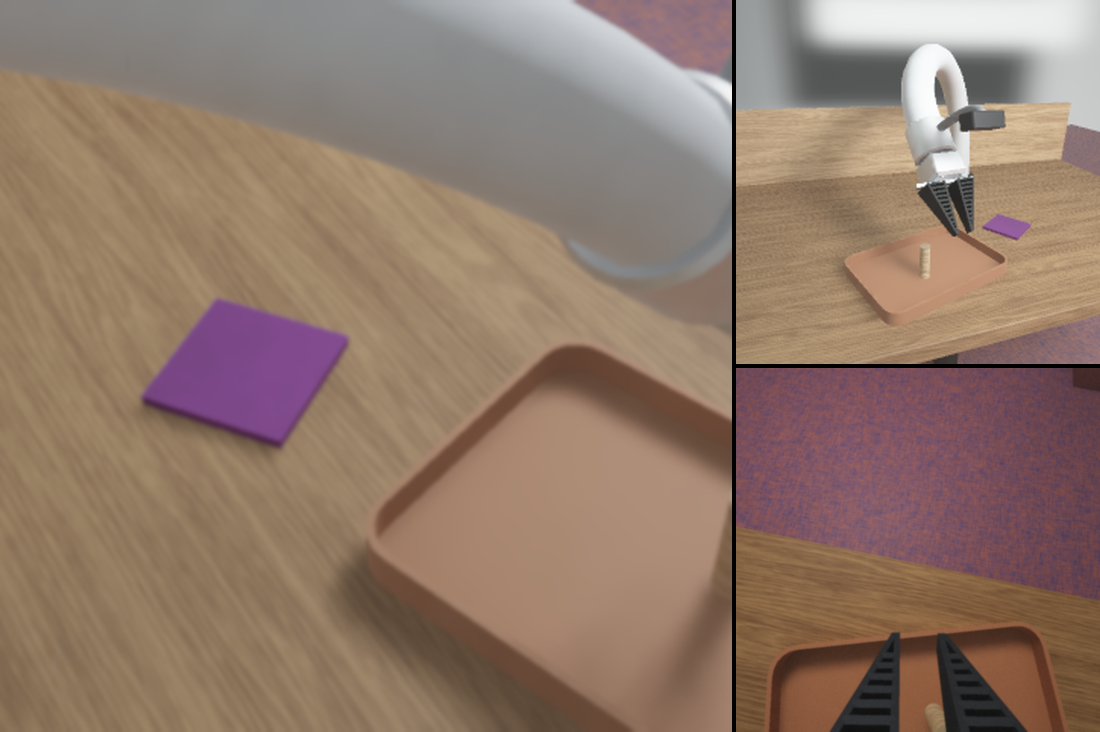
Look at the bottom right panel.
sideways alignment to the cylinder (metres): right by 0.016
up-down alignment to the cylinder, tool frame (metres): down by 0.093
tool tip to the cylinder along axis (metres): 0.012
